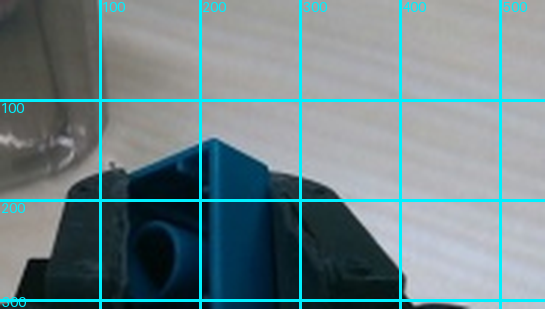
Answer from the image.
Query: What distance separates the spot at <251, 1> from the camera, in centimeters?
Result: 27.8
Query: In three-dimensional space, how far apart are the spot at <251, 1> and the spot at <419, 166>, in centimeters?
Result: 10.0
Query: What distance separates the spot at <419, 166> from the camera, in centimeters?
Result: 23.7
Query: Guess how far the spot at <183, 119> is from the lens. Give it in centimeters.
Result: 24.1
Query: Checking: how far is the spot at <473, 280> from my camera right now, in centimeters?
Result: 21.5
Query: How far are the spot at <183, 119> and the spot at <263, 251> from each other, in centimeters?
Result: 15.1
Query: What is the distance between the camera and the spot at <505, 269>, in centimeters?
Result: 21.8
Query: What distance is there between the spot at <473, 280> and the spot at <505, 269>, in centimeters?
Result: 1.1
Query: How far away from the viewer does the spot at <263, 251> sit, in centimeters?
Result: 9.6
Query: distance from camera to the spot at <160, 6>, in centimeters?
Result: 27.3
